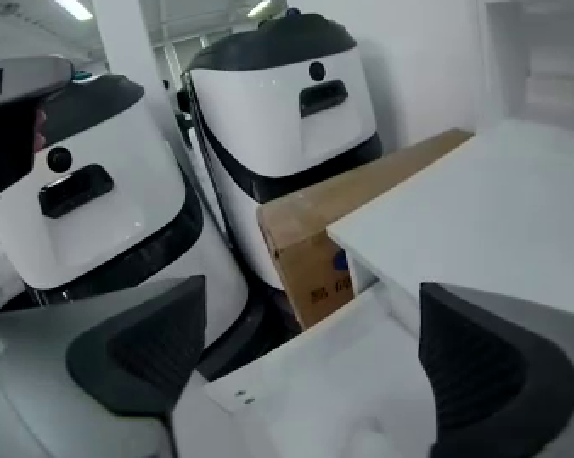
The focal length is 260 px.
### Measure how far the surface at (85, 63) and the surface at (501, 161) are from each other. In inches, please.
241.7

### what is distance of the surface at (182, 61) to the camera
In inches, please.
151.3

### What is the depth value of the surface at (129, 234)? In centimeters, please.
58.0

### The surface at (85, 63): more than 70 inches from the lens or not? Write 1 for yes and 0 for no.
1

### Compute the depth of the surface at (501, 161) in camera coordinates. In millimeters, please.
301

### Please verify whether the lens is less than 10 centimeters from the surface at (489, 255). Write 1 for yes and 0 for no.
0

